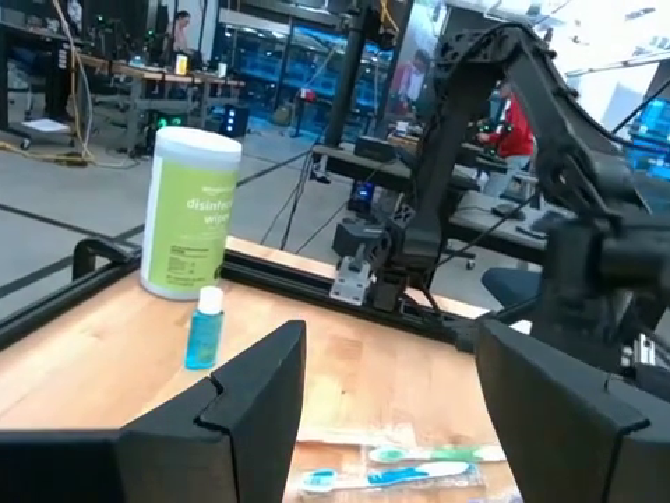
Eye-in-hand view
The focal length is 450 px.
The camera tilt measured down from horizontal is 22 degrees.
